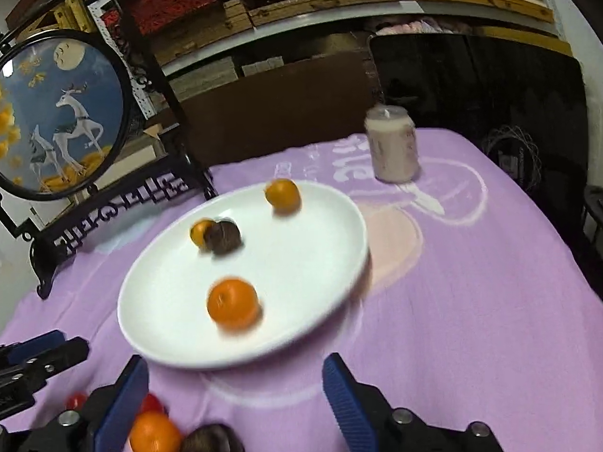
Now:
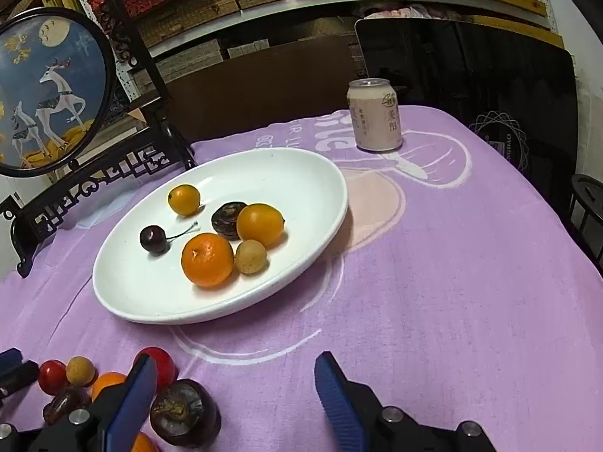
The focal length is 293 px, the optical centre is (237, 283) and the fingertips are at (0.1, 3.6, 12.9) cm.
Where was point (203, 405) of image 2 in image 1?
[230, 445]
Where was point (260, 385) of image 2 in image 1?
[282, 425]
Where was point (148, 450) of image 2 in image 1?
out of view
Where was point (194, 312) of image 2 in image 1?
[221, 357]
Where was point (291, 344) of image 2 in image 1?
[312, 387]
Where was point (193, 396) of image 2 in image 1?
[221, 436]
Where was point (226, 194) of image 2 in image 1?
[247, 229]
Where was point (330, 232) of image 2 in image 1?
[351, 277]
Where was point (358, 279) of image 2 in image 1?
[377, 324]
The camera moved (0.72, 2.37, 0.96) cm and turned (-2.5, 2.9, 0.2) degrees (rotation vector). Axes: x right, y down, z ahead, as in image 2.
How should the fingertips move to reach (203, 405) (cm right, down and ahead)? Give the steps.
In image 1: (230, 445)
Lens distortion: too large to triangulate
Estimated depth ≈ 15.2 cm
Right of the camera ≈ -1.9 cm
Down from the camera ≈ 6.8 cm
Offset = (right, down, depth) - fingertips = (-1.9, 6.8, 15.2) - (0.1, 3.6, 12.9) = (-2.0, 3.2, 2.3) cm
Between the fingers? no
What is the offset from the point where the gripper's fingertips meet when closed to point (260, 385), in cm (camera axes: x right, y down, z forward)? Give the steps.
In image 1: (282, 425)
Lens distortion: too large to triangulate
Estimated depth ≈ 16.9 cm
Right of the camera ≈ 1.4 cm
Down from the camera ≈ 6.2 cm
Offset = (right, down, depth) - fingertips = (1.4, 6.2, 16.9) - (0.1, 3.6, 12.9) = (1.3, 2.6, 4.0) cm
Between the fingers? no
